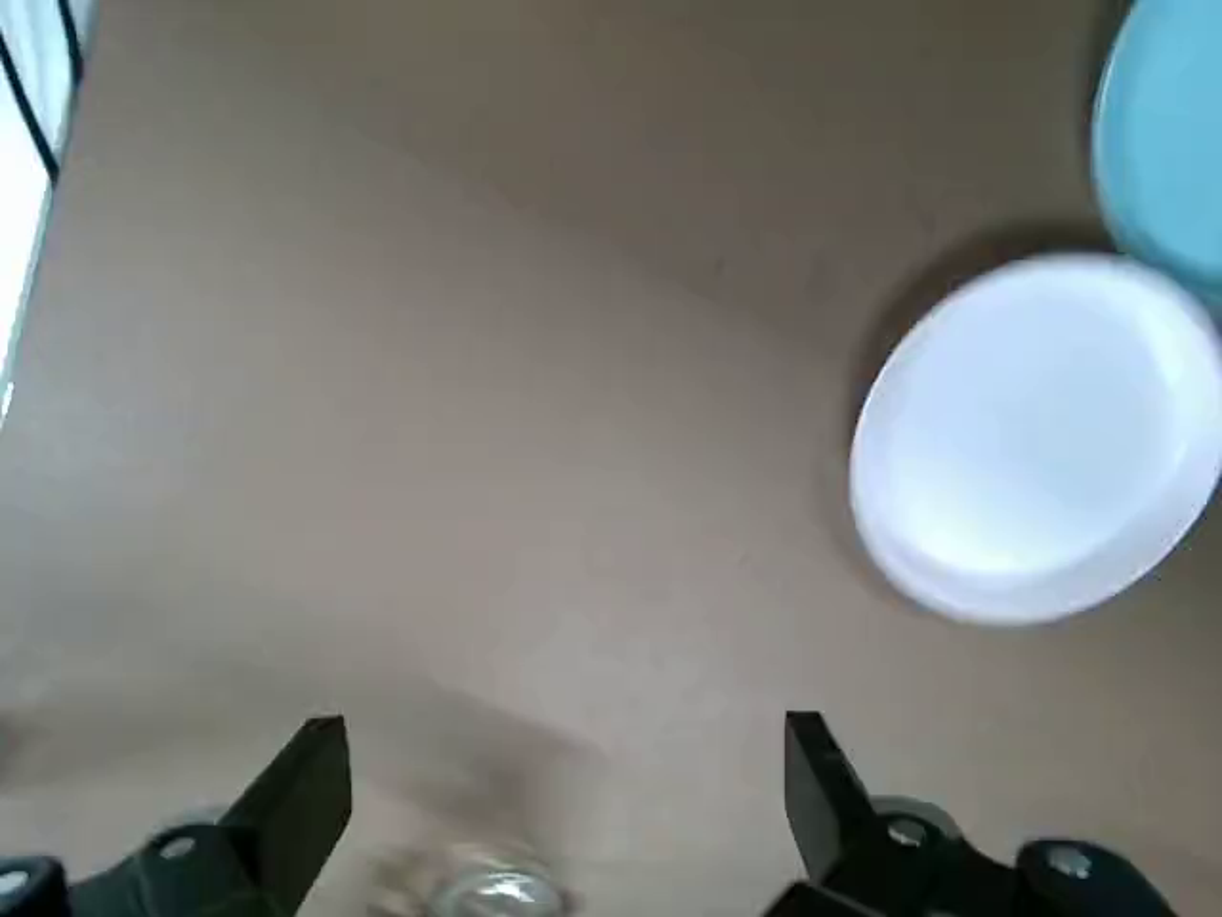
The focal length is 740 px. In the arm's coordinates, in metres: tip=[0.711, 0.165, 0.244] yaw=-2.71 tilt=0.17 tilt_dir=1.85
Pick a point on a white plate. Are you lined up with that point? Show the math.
White plate: pixel (1037, 444)
Going straight down, the gripper lands at: (610, 437)
Offset right in the image ≈ 0.218 m
Offset up in the image ≈ -0.002 m
Image right, in the arm's axes = (cos(yaw), sin(yaw)) = (cos(-2.71), sin(-2.71)) = (-0.908, -0.418)
Image up, in the arm's axes = (-sin(yaw), cos(yaw)) = (0.418, -0.908)
Move = offset right × image right + offset up × image up = 0.218 × (-0.908, -0.418) + (-0.002) × (0.418, -0.908) = (-0.199, -0.089) m
New position = tip + move = (0.711, 0.165) + (-0.199, -0.089) = (0.512, 0.076) m
Length of the move = √((-0.199)² + (-0.089)²) = 0.218 m
Lined up (within 0.02 m)? 0.218 ≥ 0.02, so no
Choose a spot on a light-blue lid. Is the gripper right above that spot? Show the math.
Light-blue lid: pixel (1156, 157)
Going straight down, the gripper lands at: (610, 437)
Offset right in the image ≈ 0.249 m
Offset up in the image ≈ 0.133 m
Image right, in the arm's axes = (cos(yaw), sin(yaw)) = (cos(-2.71), sin(-2.71)) = (-0.908, -0.418)
Image up, in the arm's axes = (-sin(yaw), cos(yaw)) = (0.418, -0.908)
Move = offset right × image right + offset up × image up = 0.249 × (-0.908, -0.418) + 0.133 × (0.418, -0.908) = (-0.170, -0.225) m
New position = tip + move = (0.711, 0.165) + (-0.170, -0.225) = (0.541, -0.060) m
Length of the move = √((-0.170)² + (-0.225)²) = 0.282 m
Lined up (within 0.02 m)? 0.282 ≥ 0.02, so no
